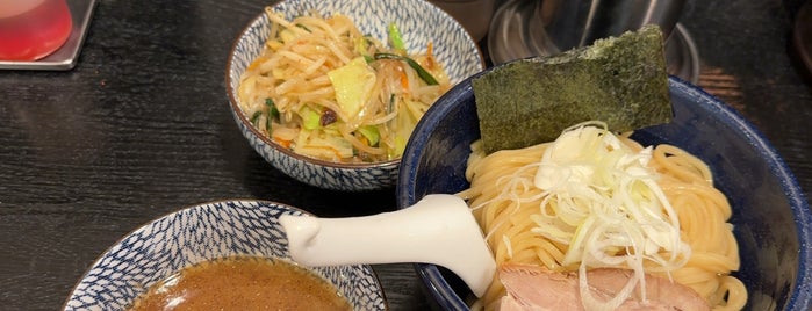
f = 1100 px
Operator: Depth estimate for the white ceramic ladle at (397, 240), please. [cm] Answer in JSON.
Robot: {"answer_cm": 53.7}
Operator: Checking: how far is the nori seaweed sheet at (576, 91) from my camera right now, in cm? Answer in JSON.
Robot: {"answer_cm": 62.5}
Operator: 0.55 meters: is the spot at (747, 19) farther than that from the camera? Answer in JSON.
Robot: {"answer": true}
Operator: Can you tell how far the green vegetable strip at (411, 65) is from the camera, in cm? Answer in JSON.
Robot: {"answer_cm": 73.5}
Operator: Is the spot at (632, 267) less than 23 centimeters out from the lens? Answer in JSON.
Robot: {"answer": false}
